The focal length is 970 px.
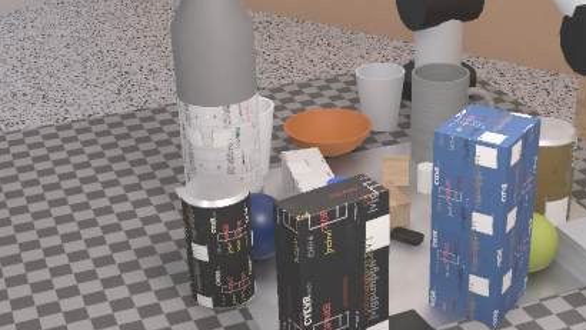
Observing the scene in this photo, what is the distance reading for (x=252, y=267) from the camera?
96.3cm

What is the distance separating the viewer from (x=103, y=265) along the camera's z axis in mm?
1053

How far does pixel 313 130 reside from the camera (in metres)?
1.326

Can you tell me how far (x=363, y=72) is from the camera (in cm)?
135.4

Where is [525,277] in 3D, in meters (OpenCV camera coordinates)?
(0.230, 0.112, 0.956)

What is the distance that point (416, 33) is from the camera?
1419mm

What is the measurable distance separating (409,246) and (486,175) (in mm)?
221

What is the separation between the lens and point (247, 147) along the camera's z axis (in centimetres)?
106.7

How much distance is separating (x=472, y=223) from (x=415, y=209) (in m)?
0.250

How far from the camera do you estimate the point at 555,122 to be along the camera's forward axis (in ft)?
3.523

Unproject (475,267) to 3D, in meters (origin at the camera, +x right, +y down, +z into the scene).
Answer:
(0.170, 0.096, 0.903)

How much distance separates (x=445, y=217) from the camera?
902 mm
